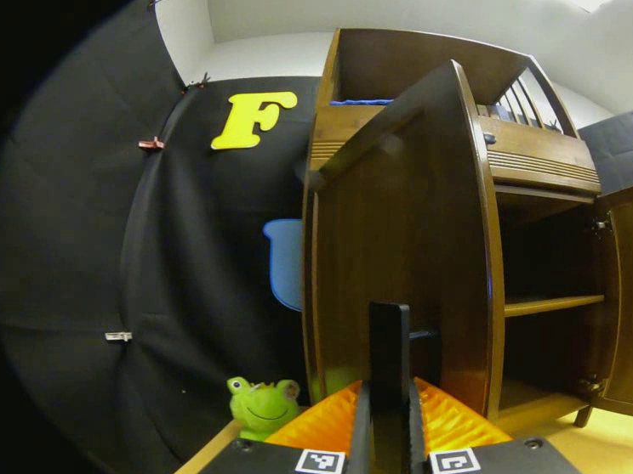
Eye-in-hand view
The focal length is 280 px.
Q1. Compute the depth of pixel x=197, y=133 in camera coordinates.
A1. 91.2 centimeters

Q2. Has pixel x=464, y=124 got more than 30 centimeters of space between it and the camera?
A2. no

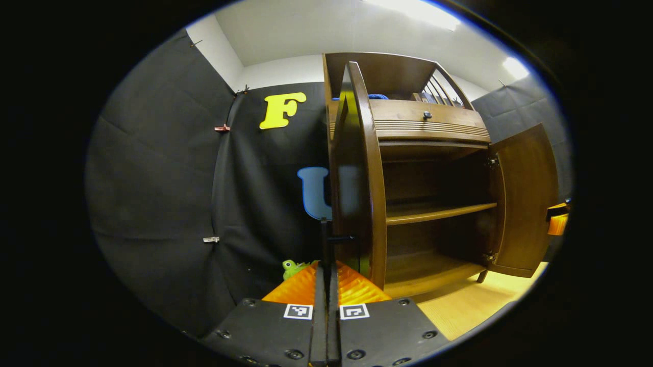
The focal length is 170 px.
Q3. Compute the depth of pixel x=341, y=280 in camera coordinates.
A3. 9.4 centimeters

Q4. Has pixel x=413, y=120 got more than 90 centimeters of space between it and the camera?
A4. no

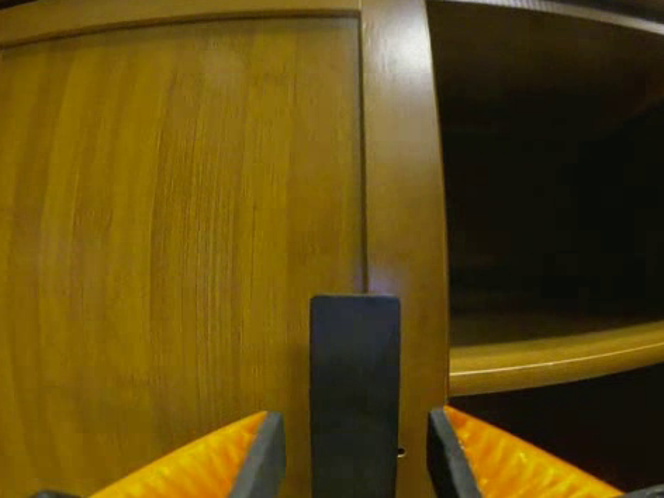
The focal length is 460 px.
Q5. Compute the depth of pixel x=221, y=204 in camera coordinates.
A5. 17.7 centimeters

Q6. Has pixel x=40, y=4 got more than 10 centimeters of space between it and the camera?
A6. yes

